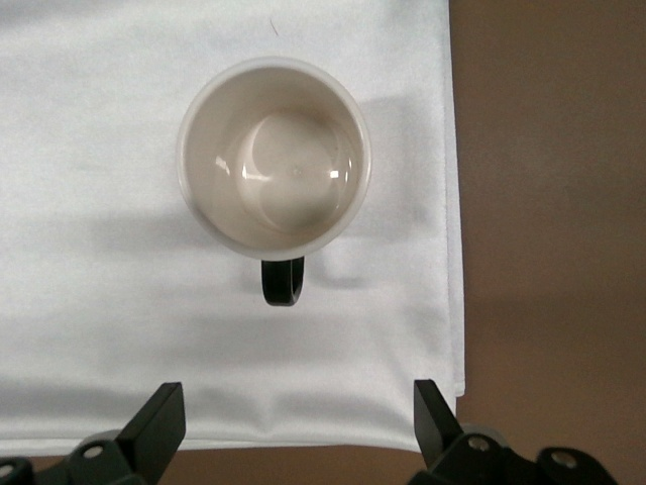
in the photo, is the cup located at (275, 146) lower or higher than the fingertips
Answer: higher
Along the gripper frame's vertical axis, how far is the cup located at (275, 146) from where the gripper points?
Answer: up 11.4 cm
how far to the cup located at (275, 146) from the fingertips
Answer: approx. 16.8 cm
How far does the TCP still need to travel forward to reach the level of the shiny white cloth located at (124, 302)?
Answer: approx. 12.4 cm
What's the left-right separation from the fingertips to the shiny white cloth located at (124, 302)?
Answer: left 13.5 cm
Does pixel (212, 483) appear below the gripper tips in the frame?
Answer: yes
